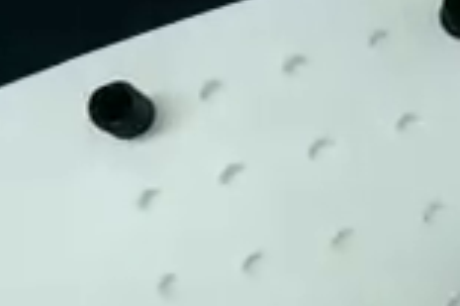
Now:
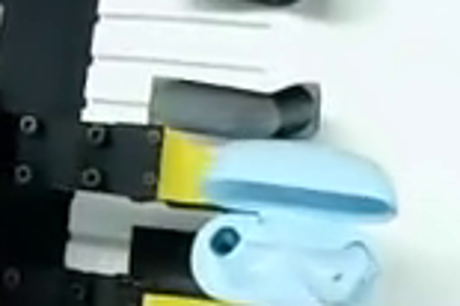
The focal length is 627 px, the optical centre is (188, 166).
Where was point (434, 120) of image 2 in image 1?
out of view
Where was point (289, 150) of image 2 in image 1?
out of view
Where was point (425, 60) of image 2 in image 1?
out of view
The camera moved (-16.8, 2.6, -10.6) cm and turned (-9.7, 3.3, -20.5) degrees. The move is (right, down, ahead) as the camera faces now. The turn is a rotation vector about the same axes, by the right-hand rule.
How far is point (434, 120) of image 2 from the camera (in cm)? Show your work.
Match in image 1: out of view, so can't triangulate
Depth by eye ≈ 25.2 cm
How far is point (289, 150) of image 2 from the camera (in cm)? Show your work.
Match in image 1: out of view, so can't triangulate
Depth by eye ≈ 14.7 cm
